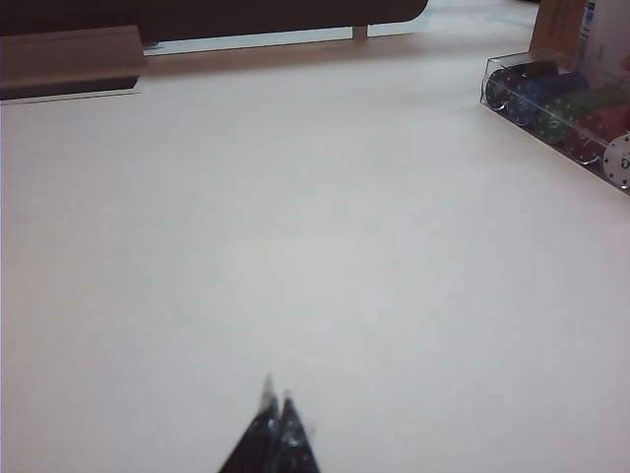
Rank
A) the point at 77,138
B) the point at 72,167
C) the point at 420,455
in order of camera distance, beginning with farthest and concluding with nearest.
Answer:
1. the point at 77,138
2. the point at 72,167
3. the point at 420,455

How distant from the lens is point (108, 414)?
8.71 inches

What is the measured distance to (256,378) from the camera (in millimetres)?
233

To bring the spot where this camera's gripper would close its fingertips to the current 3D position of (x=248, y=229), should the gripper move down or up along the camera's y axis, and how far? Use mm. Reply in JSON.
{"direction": "up", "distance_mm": 42}

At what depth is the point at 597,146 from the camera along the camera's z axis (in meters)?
0.361

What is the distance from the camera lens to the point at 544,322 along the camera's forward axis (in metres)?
0.253

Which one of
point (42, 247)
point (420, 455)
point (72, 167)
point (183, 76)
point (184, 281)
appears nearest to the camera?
point (420, 455)

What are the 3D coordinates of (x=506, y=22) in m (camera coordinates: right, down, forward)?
(0.305, -0.349, 0.739)

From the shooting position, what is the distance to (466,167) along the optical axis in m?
0.390

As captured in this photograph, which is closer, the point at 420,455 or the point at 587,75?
the point at 420,455

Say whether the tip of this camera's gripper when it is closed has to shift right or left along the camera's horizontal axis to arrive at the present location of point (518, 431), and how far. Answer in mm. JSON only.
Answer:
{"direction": "right", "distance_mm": 99}

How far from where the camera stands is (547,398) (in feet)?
0.712

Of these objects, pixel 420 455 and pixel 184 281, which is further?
pixel 184 281

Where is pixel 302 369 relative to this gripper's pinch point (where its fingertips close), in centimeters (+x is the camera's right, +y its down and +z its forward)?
(-0.1, 3.4, 14.1)

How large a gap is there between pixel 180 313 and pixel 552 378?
0.208 m

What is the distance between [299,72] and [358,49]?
0.389ft

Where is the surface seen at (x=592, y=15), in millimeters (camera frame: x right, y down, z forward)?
(248, -201, 409)

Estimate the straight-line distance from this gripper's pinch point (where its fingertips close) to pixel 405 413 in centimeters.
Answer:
13.7

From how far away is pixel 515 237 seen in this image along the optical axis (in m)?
0.312

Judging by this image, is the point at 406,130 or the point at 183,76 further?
the point at 183,76

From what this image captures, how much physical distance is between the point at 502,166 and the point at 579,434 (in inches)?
9.51

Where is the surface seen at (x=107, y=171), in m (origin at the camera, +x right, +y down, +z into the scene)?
(-0.195, -0.058, 0.412)

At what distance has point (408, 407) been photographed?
0.711 ft

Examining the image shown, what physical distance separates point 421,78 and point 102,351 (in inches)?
18.63

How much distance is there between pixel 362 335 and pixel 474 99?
35.8 centimetres

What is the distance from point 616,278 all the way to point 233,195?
278mm

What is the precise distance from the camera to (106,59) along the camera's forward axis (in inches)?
24.97
